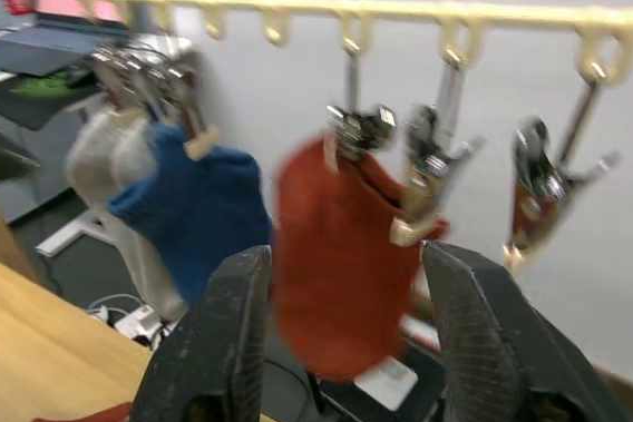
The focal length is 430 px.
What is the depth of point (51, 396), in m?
0.315
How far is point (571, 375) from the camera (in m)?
0.061
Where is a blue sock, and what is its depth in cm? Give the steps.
Pixel: (172, 200)
Edges: (147, 238), (248, 154)
Size in the image = √((248 − 147)² + (238 − 154)²) = 131 px
Physical size ≈ 7.8 cm
Distance from the camera = focal length × physical size / size in the image = 430 × 7.8 / 131 = 25.6 cm
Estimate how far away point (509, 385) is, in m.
0.062
